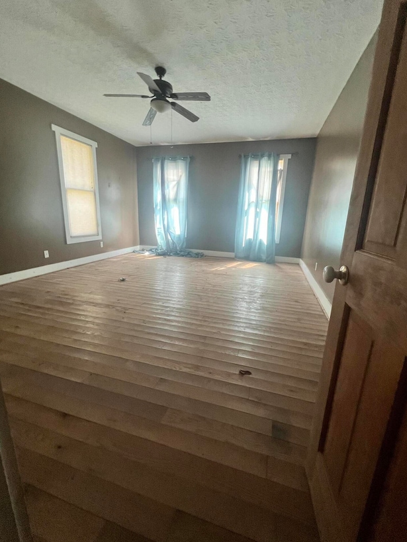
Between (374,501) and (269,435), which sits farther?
(269,435)

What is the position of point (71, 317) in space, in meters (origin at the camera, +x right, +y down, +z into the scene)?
(-1.33, 0.47, 2.16)

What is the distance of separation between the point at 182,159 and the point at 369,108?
503 cm

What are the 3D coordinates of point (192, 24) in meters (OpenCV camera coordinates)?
(-0.09, -2.17, 1.83)

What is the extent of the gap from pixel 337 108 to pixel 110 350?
153 inches

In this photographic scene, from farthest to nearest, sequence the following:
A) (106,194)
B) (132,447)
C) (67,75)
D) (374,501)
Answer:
(106,194) → (67,75) → (132,447) → (374,501)

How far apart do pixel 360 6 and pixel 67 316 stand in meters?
3.63

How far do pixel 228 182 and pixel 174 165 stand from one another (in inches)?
54.9

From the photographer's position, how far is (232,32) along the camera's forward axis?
1.89 meters

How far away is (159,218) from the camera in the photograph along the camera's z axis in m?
5.40

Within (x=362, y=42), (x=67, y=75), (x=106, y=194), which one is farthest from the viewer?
(x=106, y=194)

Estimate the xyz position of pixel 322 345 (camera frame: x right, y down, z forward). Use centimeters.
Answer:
(100, 63, 178)

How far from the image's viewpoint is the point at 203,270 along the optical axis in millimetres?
4122

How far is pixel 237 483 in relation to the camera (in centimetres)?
87

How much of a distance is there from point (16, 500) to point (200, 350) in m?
1.31

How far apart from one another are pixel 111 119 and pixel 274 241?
400 centimetres

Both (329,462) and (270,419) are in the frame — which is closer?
(329,462)

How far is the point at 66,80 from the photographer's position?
267cm

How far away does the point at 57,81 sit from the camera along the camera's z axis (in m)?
2.71

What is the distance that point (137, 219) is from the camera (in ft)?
19.1

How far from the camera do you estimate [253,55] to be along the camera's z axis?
7.06ft

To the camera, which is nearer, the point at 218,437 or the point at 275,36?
the point at 218,437

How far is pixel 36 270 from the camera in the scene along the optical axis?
343cm
